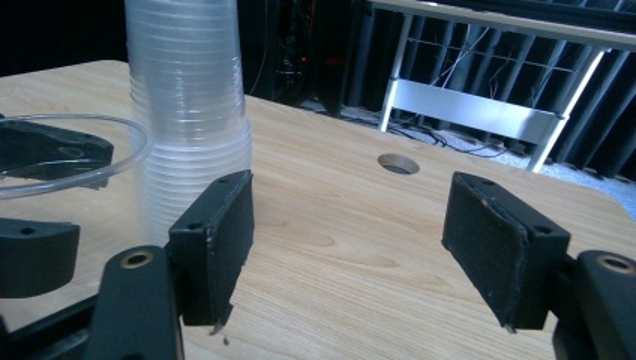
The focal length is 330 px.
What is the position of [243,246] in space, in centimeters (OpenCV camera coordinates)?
(-2.2, 2.0, 9.8)

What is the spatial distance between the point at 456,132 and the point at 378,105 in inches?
20.91

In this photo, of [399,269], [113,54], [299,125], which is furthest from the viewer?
[113,54]

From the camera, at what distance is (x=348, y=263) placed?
24.1 centimetres

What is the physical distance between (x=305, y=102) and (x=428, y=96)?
2.875 feet

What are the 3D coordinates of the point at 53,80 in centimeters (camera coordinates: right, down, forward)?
(-38.4, -14.4, 47.0)

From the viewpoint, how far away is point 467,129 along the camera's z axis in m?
2.063

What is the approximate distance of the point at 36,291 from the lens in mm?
87

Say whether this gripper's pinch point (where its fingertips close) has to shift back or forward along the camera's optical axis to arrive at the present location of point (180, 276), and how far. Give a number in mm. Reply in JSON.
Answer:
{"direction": "back", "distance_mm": 41}

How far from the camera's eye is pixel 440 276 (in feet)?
0.791

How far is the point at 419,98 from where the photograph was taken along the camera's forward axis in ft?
5.255

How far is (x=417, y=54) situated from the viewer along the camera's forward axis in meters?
1.800

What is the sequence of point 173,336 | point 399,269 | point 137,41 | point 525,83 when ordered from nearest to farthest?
point 173,336 < point 137,41 < point 399,269 < point 525,83

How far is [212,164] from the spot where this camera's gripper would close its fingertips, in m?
0.116

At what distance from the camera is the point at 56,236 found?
0.093 meters

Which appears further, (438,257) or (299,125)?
(299,125)

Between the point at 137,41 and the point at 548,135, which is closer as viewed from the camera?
the point at 137,41

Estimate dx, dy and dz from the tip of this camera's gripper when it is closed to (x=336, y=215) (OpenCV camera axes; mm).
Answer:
(8, 25, 175)

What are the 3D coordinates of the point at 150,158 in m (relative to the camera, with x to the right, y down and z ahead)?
(-0.092, -0.012, 0.180)

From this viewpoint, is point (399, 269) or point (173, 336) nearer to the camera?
point (173, 336)

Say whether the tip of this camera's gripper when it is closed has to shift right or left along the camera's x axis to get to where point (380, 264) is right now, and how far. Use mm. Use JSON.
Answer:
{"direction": "right", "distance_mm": 38}

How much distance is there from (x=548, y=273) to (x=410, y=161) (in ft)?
1.133

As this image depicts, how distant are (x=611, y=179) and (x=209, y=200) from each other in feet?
7.983

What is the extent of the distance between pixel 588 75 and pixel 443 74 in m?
0.659

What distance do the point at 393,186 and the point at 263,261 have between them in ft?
0.555

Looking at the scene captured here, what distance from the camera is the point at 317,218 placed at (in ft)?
0.924

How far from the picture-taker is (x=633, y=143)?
171.7 centimetres
